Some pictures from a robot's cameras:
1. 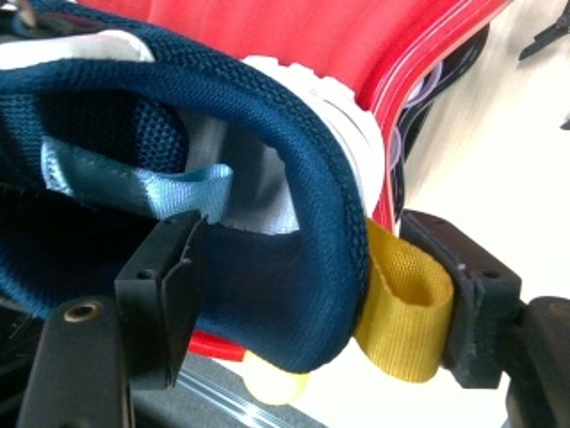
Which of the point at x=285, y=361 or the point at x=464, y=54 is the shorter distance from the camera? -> the point at x=285, y=361
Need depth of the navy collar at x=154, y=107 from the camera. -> 99 millimetres
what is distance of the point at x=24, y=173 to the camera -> 95 millimetres
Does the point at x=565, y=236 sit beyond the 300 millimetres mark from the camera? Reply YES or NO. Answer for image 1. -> YES
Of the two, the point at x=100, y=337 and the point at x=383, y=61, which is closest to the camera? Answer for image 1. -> the point at x=100, y=337
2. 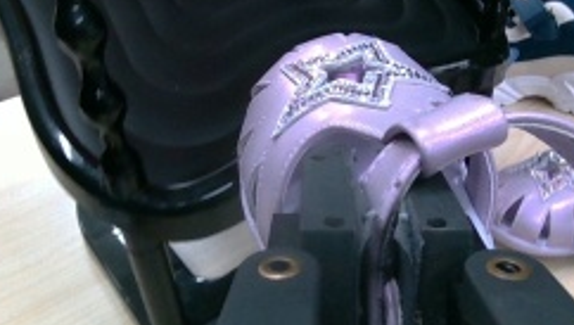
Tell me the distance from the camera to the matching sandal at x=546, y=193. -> 291 millimetres
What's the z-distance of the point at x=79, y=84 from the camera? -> 182 millimetres
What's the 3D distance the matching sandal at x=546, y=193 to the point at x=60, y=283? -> 291 millimetres
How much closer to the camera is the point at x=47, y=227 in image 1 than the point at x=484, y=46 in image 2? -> 224 millimetres
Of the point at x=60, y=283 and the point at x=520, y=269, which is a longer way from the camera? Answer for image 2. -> the point at x=60, y=283
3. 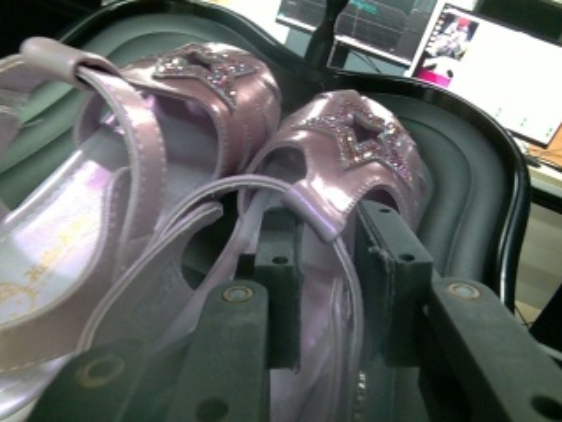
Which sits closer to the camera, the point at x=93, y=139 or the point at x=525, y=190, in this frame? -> the point at x=93, y=139
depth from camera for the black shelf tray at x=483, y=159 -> 218 millimetres
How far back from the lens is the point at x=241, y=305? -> 69 millimetres
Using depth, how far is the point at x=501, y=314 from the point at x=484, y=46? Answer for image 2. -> 286 millimetres
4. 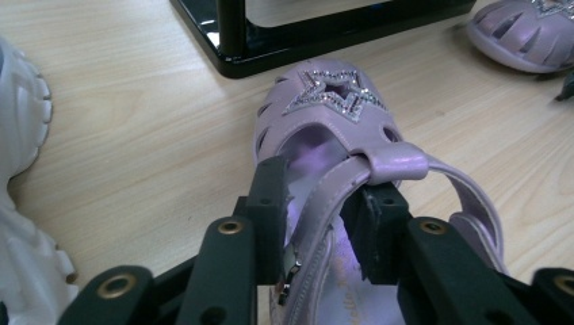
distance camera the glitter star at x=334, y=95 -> 118 millimetres
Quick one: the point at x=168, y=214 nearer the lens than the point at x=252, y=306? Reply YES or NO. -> NO
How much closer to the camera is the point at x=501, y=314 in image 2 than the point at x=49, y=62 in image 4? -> 123 millimetres
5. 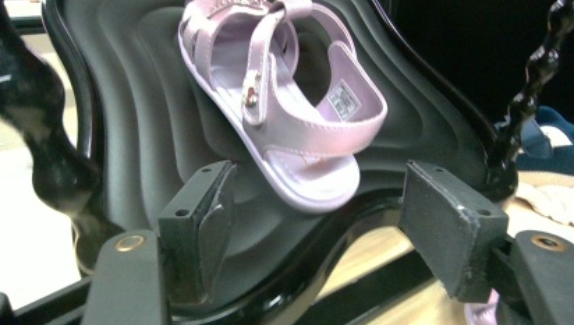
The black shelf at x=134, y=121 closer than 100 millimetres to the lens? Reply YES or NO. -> NO
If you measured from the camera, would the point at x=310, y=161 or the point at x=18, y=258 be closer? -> the point at x=310, y=161
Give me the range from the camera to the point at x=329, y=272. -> 150 millimetres
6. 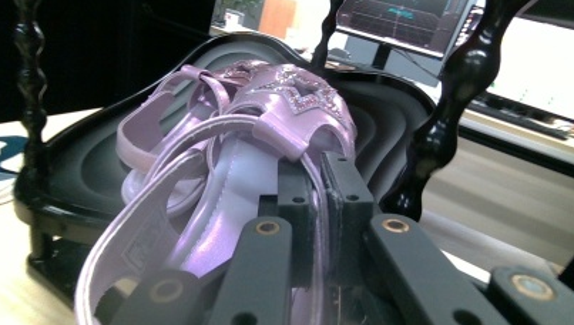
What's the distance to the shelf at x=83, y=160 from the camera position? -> 250 millimetres
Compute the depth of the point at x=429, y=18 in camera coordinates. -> 1481 millimetres
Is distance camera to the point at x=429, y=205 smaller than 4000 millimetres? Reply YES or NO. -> YES
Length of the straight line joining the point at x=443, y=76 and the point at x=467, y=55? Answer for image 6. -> 9 millimetres
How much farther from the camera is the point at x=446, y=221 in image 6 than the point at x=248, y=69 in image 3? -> 1319 millimetres
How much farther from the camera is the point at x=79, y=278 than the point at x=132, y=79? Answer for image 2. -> 63 millimetres
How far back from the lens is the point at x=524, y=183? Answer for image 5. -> 313 millimetres
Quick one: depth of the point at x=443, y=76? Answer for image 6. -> 104 millimetres
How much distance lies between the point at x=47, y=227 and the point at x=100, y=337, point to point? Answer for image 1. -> 45 millimetres
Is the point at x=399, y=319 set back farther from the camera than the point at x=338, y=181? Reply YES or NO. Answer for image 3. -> NO
